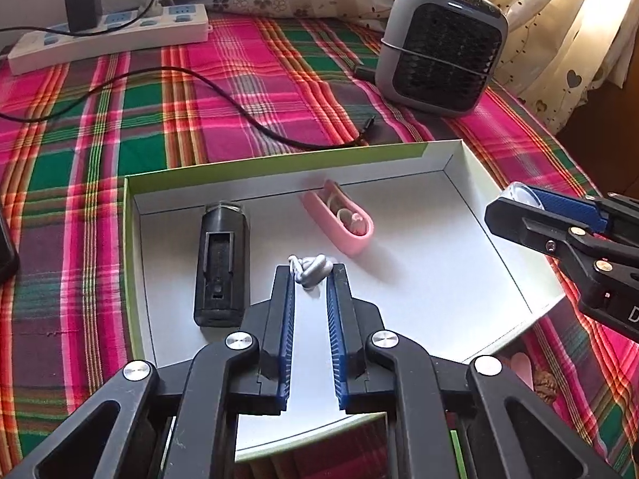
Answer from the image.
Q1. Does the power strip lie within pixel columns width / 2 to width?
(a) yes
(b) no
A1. b

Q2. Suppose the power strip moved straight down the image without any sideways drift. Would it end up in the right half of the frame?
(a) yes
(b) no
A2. b

